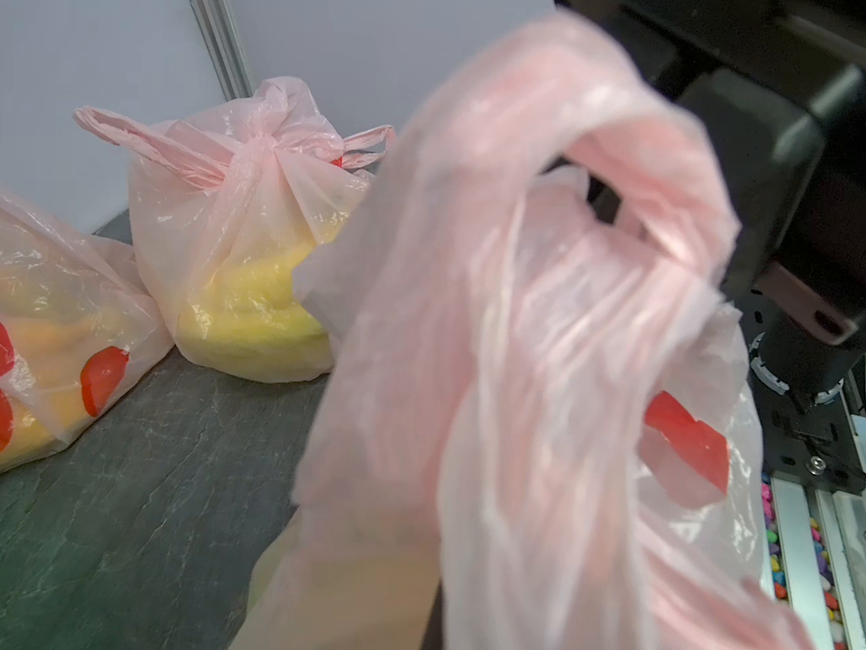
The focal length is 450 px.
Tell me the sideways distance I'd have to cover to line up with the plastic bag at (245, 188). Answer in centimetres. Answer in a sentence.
I need to move sideways to line up with the plastic bag at (245, 188), and the move is 16.7 cm to the left.
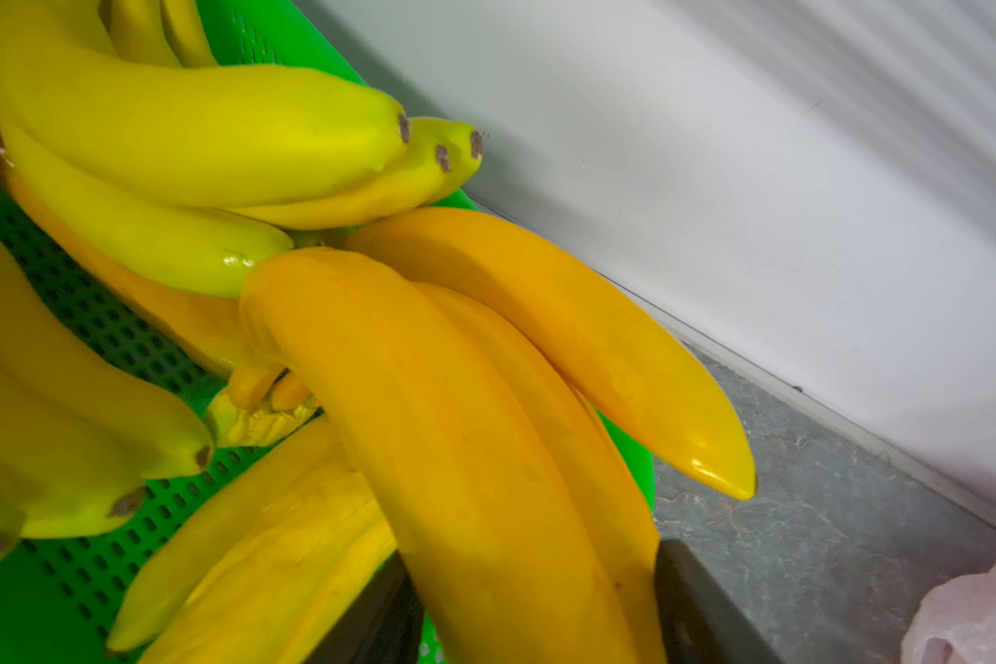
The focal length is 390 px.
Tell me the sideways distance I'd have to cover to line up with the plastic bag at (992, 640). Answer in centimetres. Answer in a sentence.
I need to move sideways to line up with the plastic bag at (992, 640), and the move is 30.4 cm to the right.
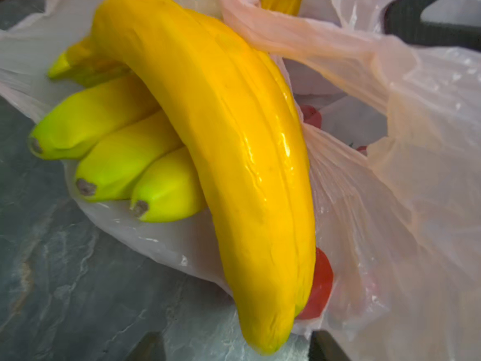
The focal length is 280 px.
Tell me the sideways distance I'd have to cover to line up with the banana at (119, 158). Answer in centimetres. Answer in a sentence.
I need to move sideways to line up with the banana at (119, 158), and the move is 4.8 cm to the left.
